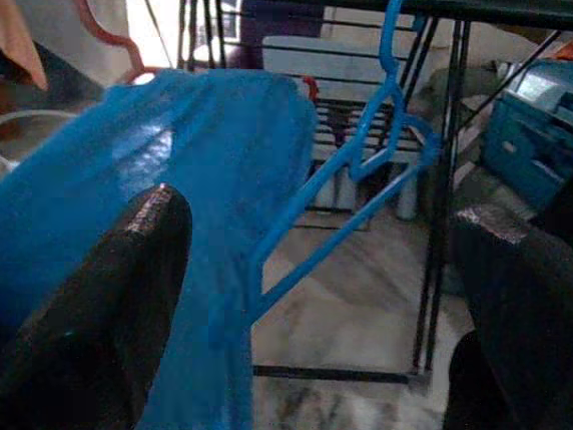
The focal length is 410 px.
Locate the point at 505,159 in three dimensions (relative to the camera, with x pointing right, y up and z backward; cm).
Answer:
(55.2, 13.9, -100.9)

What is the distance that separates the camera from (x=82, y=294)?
6.3 cm

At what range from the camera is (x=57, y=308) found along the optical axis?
0.200 feet

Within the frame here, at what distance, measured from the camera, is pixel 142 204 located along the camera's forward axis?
0.086 meters

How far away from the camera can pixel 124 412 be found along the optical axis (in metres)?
0.069

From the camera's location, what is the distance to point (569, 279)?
67 mm

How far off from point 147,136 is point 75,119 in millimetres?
51

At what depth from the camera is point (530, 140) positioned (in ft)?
3.005

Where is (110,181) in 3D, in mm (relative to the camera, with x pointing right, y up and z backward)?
(-130, 25, -299)

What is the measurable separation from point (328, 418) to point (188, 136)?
73.8cm

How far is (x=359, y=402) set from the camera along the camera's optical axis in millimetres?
892

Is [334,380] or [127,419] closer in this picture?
[127,419]

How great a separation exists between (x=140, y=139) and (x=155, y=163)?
0.070ft

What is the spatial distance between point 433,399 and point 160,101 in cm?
89.4

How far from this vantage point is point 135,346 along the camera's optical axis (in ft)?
0.226

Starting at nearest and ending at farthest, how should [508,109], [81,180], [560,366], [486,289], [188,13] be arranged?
[560,366], [486,289], [81,180], [188,13], [508,109]

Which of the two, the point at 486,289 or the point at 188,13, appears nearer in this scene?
the point at 486,289

